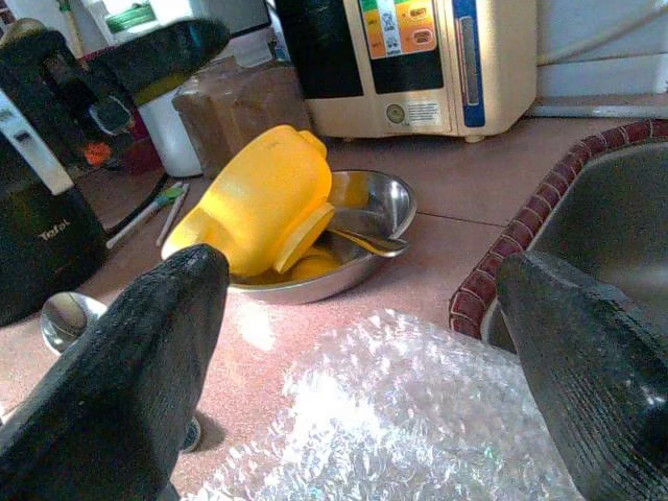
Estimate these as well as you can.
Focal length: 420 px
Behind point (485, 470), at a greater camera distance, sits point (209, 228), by 116 mm.
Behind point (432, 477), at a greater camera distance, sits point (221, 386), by 95 mm.
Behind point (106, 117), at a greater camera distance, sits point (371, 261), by 53 mm.
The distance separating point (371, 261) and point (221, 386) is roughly 107 mm.
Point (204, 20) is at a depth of 228 mm.
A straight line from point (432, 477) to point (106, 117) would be 196 mm long.
